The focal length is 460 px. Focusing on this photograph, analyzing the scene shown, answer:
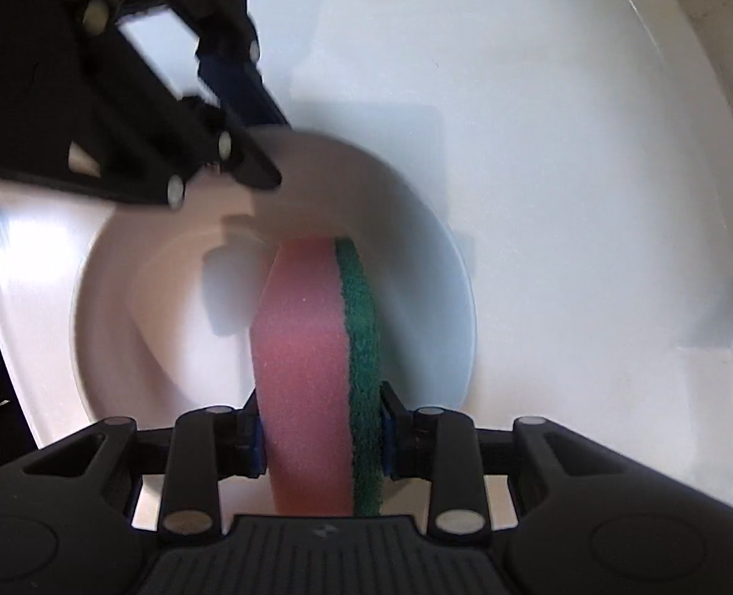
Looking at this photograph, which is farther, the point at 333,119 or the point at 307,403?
the point at 333,119

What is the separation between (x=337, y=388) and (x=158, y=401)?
5.74 inches

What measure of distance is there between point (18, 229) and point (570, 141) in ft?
1.20

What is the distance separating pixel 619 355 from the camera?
0.31 metres

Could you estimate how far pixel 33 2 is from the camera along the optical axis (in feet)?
0.20

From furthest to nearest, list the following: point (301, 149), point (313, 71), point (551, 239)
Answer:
point (551, 239), point (313, 71), point (301, 149)

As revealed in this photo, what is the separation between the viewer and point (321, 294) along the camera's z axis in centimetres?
11.7

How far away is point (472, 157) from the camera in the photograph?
280 millimetres

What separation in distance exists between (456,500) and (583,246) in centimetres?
28.5

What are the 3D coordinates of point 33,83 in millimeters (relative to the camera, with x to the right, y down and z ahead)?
(-64, -42, 66)

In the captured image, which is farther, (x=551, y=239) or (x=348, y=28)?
(x=551, y=239)

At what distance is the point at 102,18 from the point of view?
7.9 centimetres

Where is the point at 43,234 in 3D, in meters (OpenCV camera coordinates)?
(-0.169, -0.032, 0.200)

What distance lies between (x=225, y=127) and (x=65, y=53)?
6.5 centimetres

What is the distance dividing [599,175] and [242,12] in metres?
0.29

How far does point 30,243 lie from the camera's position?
0.648 feet

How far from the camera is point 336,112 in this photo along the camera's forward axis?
0.25 meters

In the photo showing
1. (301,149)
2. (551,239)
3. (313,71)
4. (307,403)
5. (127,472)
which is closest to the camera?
(127,472)

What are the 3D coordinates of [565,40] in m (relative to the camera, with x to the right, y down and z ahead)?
(0.170, -0.210, 0.317)

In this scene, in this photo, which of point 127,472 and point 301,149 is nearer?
point 127,472

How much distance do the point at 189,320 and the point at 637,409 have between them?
32.8 cm

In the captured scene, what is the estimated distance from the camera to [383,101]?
0.863ft

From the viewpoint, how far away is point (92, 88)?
81 millimetres
